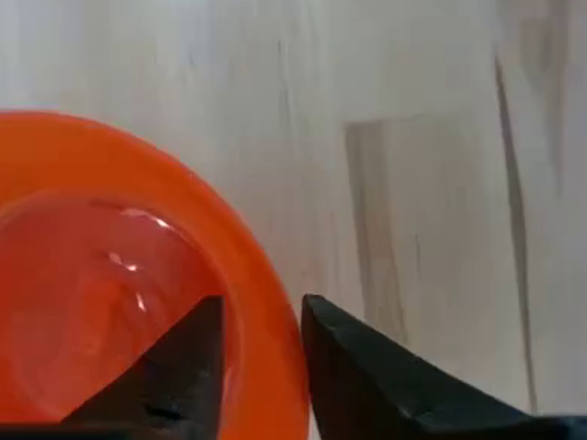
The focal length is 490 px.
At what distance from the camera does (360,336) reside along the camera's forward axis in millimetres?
86

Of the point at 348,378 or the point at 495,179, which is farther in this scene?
the point at 495,179

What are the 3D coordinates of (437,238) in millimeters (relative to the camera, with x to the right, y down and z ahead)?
(39, 5, 142)

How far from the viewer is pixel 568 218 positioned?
0.145m

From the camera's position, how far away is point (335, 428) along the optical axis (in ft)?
0.283

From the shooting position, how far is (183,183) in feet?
0.393

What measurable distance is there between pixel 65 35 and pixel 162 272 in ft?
0.237

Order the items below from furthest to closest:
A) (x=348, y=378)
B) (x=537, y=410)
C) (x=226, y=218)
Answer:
(x=537, y=410) > (x=226, y=218) > (x=348, y=378)

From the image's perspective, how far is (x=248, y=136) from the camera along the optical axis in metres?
0.137

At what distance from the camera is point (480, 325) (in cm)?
14.3

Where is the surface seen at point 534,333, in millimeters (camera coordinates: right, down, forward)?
(65, 31, 145)

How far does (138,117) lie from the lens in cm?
13.4

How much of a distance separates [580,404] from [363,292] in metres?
0.067

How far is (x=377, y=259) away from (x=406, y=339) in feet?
0.078

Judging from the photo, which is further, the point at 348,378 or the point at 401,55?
the point at 401,55

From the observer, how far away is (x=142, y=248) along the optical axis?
4.75 inches

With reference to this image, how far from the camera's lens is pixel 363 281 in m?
0.140

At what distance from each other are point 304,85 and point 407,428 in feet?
0.324

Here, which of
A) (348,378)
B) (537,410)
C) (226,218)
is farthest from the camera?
(537,410)

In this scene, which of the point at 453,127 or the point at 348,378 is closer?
the point at 348,378

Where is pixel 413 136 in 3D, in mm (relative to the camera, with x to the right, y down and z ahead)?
(32, -22, 141)

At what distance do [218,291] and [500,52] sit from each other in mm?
99

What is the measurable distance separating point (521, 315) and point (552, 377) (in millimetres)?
20
